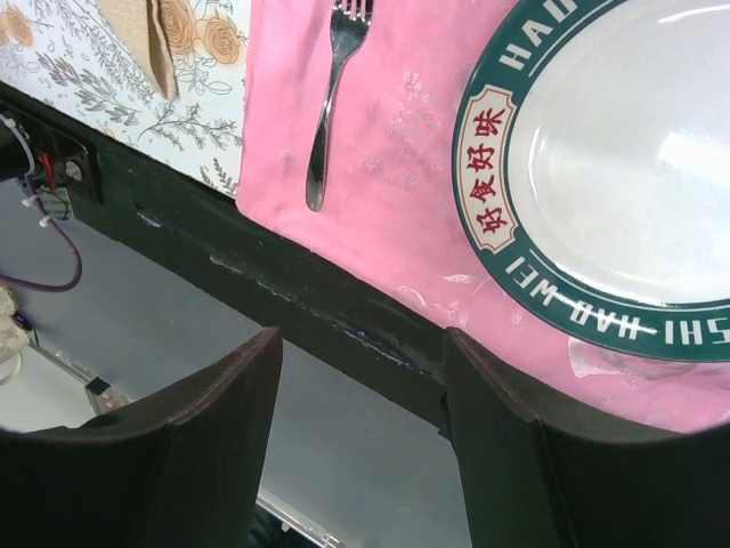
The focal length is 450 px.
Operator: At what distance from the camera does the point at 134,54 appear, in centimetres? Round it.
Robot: 31
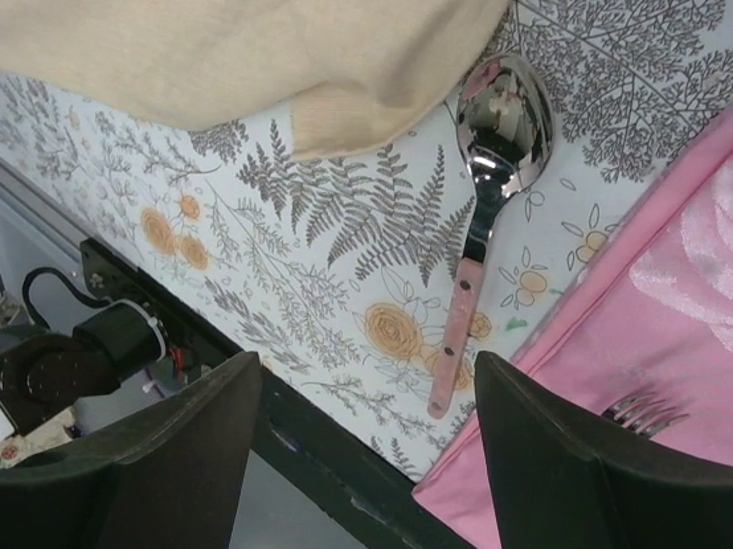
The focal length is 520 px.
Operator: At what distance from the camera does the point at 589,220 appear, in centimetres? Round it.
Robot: 22
